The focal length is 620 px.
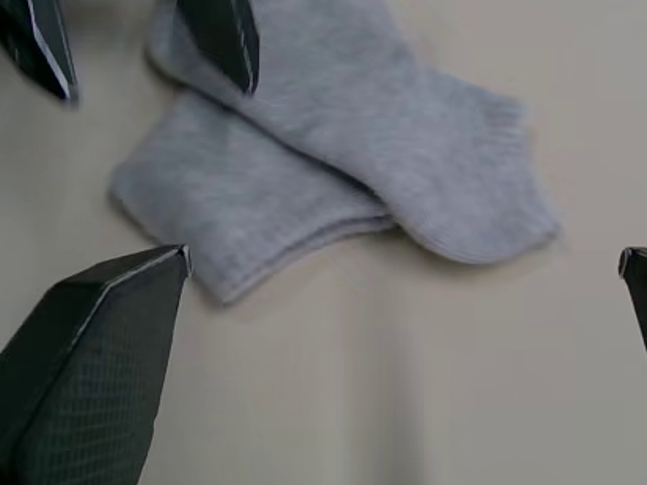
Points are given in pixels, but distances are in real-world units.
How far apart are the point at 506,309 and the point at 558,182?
0.061 m

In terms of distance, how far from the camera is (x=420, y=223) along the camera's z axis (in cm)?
20.2

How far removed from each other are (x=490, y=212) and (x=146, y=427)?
0.149m

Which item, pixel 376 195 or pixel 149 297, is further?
pixel 376 195

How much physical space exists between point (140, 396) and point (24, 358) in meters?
0.020

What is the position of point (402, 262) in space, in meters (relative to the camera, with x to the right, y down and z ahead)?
(0.025, 0.006, 0.194)

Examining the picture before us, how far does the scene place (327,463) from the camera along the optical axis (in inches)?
6.24

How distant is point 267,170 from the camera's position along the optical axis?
21.5 cm

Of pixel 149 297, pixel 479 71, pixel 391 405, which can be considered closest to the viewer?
pixel 149 297

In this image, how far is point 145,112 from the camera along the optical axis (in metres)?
0.232

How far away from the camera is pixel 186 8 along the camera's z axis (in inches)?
9.28

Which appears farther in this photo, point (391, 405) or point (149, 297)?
point (391, 405)

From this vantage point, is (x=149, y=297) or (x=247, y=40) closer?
(x=149, y=297)

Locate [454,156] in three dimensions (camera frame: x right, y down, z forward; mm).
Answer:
(48, -31, 222)

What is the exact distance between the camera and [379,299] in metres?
0.187

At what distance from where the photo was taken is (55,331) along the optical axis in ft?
0.228

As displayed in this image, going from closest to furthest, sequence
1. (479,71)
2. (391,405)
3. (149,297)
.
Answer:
1. (149,297)
2. (391,405)
3. (479,71)

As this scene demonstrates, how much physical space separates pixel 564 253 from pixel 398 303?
59mm

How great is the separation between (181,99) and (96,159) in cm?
3.9

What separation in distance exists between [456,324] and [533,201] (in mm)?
58

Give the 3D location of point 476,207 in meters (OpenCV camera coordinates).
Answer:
(0.053, -0.012, 0.207)

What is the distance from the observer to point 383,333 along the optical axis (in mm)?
180

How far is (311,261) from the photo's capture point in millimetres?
194
